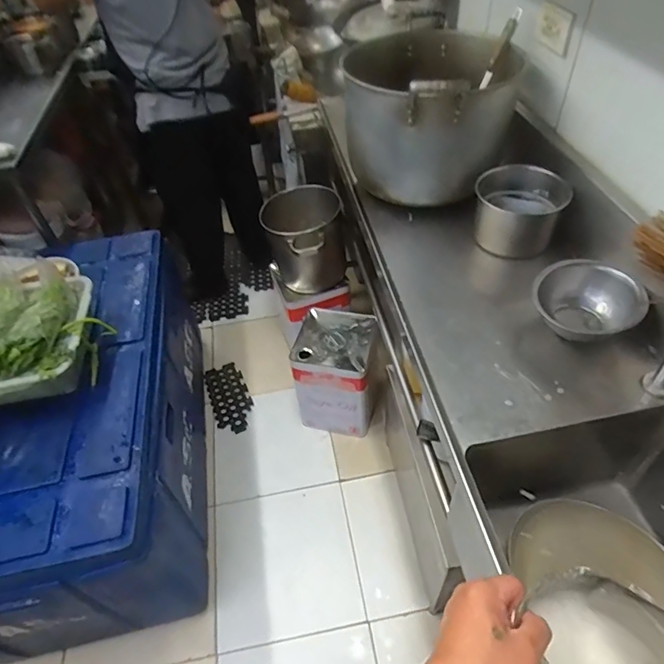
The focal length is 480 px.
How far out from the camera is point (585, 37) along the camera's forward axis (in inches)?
34.39

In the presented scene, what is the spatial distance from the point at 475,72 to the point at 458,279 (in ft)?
1.76

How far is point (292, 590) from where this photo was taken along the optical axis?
1.32m

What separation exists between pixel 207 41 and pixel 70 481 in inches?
51.36

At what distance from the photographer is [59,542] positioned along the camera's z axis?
0.91 metres

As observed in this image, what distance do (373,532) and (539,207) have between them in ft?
3.29

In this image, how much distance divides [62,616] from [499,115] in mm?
1365

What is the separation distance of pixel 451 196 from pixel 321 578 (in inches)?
41.92

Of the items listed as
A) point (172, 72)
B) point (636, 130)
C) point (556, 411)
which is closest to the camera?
point (556, 411)

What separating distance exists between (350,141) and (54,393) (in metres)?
0.89

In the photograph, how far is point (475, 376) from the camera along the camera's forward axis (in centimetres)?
78.3

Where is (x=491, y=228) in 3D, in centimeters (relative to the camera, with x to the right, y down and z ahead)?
(33.0, -21.4, 99.4)

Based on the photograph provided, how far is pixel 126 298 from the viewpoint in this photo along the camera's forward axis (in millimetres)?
1330

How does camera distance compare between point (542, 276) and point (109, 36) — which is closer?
point (542, 276)

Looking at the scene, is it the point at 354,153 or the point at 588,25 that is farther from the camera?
the point at 354,153

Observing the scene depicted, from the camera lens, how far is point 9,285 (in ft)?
3.90

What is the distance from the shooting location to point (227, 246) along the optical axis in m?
2.20

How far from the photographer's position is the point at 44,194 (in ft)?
4.43

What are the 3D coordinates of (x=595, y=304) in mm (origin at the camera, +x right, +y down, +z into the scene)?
(453, -48, 826)

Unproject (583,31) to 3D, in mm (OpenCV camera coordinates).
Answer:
(458, -548, 874)

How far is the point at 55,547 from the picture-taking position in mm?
901

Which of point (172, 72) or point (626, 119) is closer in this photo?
point (626, 119)

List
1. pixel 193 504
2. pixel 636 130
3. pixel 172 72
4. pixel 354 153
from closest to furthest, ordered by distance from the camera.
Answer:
pixel 636 130 < pixel 354 153 < pixel 193 504 < pixel 172 72
